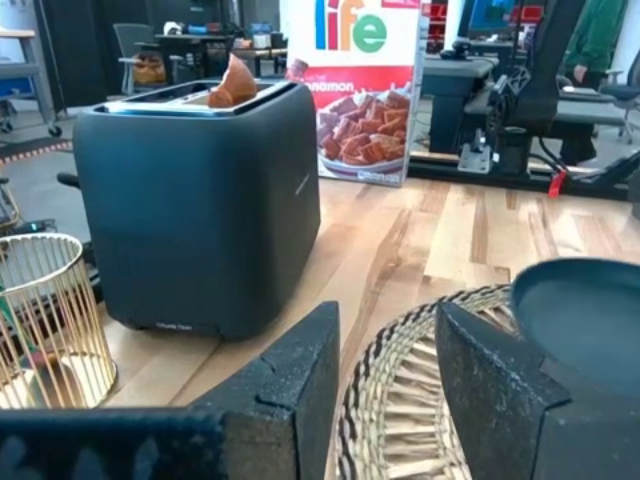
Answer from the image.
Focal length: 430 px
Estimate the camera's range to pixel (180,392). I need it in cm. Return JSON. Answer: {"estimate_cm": 30.5}
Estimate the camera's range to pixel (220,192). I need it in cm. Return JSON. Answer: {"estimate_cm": 28.9}
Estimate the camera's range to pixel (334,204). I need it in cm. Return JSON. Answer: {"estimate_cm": 62.7}
